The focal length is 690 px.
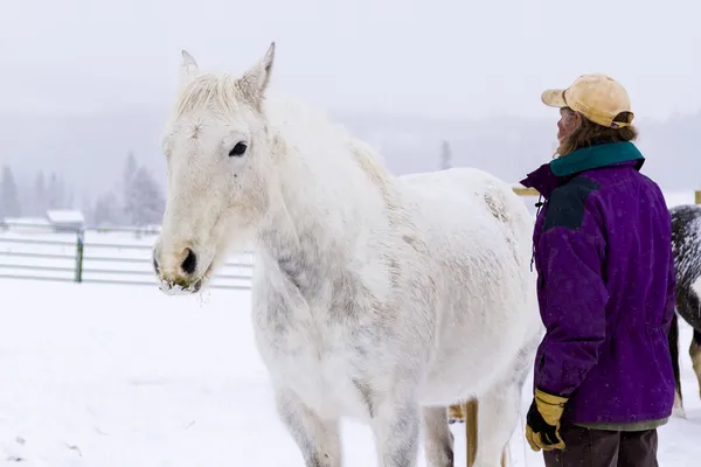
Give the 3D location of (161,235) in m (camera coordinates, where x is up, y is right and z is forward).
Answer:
(-0.01, -0.60, 2.20)

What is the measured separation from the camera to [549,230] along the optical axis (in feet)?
6.15

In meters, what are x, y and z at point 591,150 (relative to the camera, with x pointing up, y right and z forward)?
(0.24, 0.69, 1.96)

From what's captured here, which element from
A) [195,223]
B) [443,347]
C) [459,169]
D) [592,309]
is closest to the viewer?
[592,309]

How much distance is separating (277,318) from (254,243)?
313 millimetres

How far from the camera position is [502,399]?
3764 millimetres

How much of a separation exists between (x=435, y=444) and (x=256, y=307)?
1627 mm

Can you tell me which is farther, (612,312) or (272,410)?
(272,410)

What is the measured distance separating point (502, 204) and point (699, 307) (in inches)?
115

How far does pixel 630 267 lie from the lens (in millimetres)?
1917

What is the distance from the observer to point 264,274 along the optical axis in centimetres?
281

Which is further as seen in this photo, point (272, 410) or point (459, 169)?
point (272, 410)

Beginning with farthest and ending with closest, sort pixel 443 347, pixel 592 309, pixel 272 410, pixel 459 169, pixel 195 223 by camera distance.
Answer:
1. pixel 272 410
2. pixel 459 169
3. pixel 443 347
4. pixel 195 223
5. pixel 592 309

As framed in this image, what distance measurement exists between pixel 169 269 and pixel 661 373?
1501 mm

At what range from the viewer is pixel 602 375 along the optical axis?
6.30 feet

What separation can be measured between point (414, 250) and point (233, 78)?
0.99 metres

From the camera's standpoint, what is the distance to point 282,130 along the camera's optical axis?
265cm

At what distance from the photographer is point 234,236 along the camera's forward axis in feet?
7.89

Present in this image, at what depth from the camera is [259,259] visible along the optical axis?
284 centimetres

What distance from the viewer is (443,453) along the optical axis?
12.7 ft

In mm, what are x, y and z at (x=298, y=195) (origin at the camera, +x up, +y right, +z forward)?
(144, -198, 2613)

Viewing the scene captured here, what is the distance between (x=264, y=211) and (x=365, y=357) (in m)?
0.65

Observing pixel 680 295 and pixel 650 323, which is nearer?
pixel 650 323
